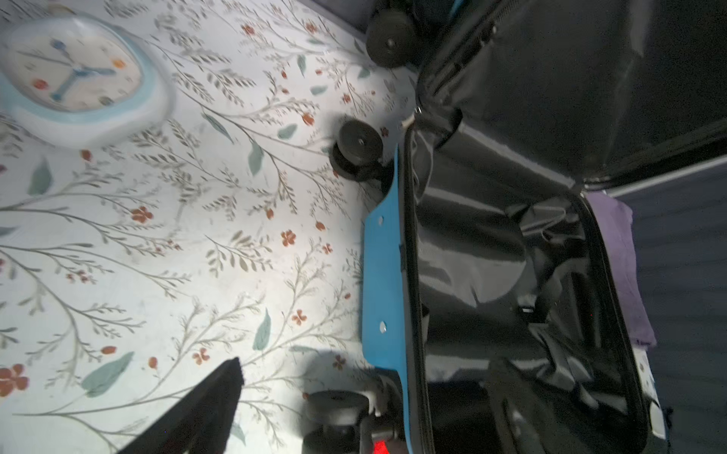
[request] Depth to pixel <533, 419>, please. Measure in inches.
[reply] Pixel <533, 419> sits about 2.8 inches away.
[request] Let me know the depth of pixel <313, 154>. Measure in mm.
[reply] 319 millimeters, roughly.
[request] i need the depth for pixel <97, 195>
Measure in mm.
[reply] Its depth is about 215 millimeters.
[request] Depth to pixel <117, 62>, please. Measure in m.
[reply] The camera is 0.222 meters from pixel <117, 62>.
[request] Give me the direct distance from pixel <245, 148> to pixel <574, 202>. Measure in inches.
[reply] About 18.6 inches apart.
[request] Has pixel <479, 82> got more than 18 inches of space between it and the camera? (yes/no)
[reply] no
